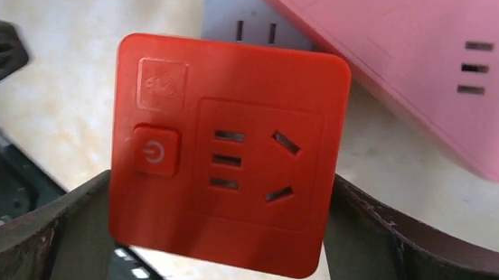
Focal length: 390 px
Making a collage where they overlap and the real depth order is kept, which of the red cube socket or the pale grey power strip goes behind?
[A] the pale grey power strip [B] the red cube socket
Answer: [A]
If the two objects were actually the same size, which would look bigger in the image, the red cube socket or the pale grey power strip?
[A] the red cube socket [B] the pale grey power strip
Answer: [A]
